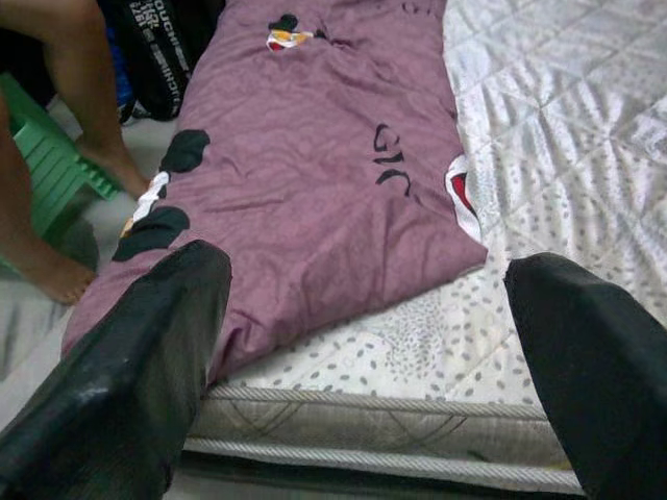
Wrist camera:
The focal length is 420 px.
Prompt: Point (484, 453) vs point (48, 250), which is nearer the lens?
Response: Point (484, 453).

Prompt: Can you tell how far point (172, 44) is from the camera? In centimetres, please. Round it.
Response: 116 cm.

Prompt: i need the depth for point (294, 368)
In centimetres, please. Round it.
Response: 40 cm.

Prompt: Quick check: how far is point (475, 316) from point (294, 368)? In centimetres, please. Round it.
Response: 18 cm.

